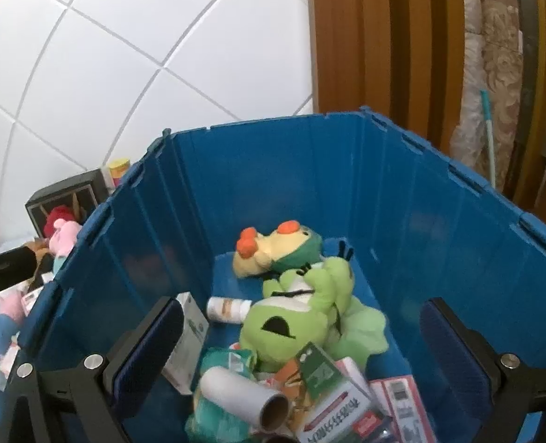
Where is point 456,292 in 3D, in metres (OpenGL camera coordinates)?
(0.201, -0.081, -0.266)

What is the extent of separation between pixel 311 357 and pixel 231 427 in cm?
12.5

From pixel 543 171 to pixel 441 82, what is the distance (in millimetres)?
671

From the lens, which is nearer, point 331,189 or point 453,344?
point 453,344

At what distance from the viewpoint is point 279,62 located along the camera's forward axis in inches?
29.39

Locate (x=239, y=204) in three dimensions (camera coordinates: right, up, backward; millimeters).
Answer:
(-70, 36, -605)

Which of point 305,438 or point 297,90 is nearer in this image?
point 305,438

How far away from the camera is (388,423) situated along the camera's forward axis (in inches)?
8.15

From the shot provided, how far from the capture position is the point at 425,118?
738mm

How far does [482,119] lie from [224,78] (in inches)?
33.81

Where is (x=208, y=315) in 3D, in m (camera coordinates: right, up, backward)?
(-0.115, -0.163, -0.477)

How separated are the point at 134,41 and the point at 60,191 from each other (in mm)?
487

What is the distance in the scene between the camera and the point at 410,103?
0.707 metres

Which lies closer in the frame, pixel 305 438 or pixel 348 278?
pixel 305 438

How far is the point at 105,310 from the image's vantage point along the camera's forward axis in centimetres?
21.9

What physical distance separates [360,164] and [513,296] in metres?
0.408

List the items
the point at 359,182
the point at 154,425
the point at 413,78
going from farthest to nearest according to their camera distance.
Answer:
the point at 413,78 > the point at 359,182 > the point at 154,425

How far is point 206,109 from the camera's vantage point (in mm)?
790

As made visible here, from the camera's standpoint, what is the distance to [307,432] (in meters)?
0.230

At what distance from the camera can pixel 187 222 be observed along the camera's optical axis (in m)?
0.520

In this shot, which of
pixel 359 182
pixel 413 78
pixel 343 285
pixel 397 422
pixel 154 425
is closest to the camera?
pixel 154 425

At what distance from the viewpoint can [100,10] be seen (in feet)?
1.828

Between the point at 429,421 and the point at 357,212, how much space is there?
427 millimetres
